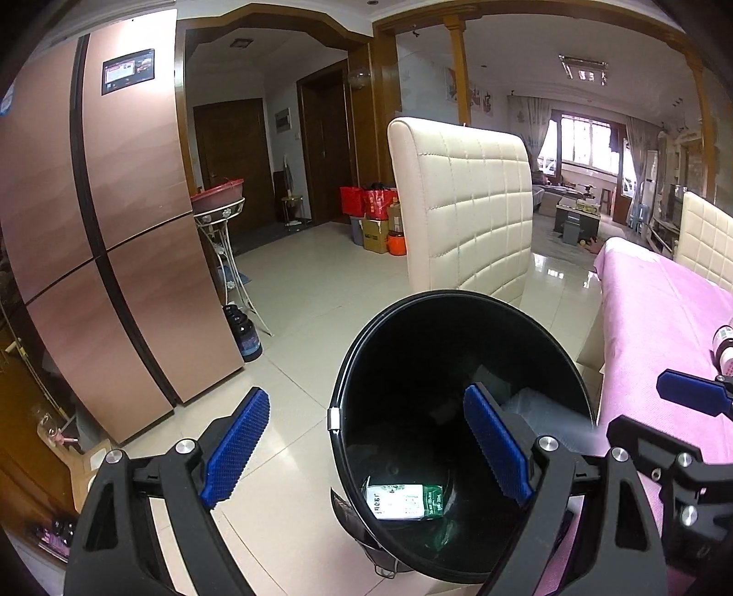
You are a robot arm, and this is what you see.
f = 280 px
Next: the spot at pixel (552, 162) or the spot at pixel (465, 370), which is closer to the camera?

The spot at pixel (465, 370).

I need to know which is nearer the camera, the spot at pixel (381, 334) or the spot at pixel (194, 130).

The spot at pixel (381, 334).

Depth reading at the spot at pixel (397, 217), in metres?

Around 2.28 metres.

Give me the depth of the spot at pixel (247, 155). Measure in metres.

Around 3.21 metres.

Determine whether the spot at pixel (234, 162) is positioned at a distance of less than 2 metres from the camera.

No.

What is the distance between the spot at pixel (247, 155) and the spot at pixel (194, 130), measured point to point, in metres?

Around 0.89 metres.

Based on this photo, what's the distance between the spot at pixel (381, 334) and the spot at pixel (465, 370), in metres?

Around 0.12 metres.

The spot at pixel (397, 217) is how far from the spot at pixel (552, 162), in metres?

Around 4.33 metres.

